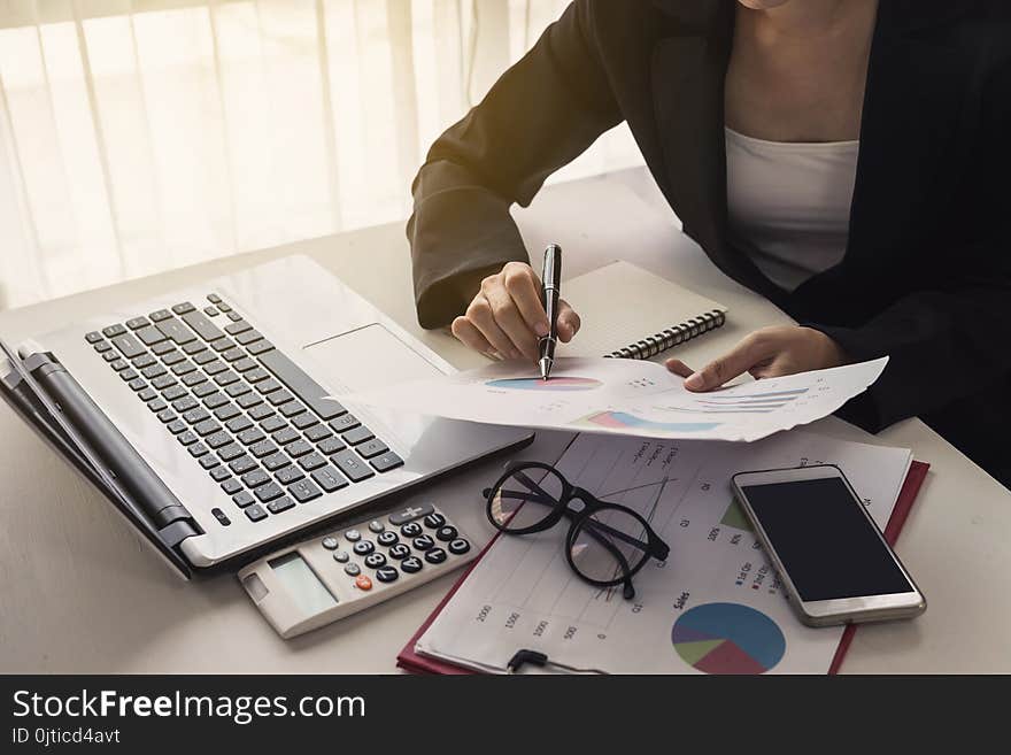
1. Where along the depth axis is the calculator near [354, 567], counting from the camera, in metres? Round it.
0.85 metres from the camera.
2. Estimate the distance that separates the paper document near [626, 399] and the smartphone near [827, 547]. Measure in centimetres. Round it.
roughly 15 centimetres
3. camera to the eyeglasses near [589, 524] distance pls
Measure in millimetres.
The depth is 871 millimetres.
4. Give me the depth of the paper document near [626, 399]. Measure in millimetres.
It's 918 millimetres away.
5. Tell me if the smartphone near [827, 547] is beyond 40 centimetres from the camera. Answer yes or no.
Yes
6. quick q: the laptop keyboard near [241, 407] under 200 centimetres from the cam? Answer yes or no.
Yes
